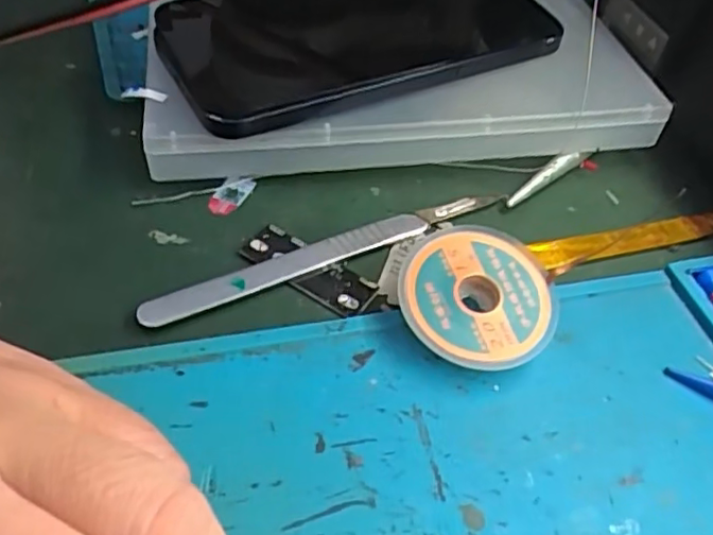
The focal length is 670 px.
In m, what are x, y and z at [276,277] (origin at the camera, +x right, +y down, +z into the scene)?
(-0.025, 0.003, 0.204)

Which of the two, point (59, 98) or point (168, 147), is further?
point (59, 98)

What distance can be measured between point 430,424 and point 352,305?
45 millimetres

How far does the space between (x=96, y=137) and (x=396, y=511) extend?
171 mm

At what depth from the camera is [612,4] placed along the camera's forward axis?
274 mm

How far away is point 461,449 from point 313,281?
0.07 metres

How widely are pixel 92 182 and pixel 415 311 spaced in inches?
4.85

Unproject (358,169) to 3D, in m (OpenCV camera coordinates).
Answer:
(0.001, -0.035, 0.238)

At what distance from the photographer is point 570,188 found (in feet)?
0.82

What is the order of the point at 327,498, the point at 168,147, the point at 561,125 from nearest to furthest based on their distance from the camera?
the point at 327,498
the point at 168,147
the point at 561,125

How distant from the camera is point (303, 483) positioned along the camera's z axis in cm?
16.3

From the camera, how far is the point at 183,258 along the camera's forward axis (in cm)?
21.1

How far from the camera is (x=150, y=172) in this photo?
223 mm

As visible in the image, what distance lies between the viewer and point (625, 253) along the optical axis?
0.23 meters

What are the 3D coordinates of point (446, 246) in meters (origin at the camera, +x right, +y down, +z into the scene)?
(0.026, -0.006, 0.198)

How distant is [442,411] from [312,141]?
0.10m

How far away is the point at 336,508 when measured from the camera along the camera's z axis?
159mm

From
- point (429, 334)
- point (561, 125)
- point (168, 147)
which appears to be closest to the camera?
point (429, 334)

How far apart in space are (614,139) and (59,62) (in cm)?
22.2

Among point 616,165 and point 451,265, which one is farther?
point 616,165

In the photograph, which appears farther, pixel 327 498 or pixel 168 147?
pixel 168 147

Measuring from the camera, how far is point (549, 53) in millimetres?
256

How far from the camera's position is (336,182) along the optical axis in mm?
240
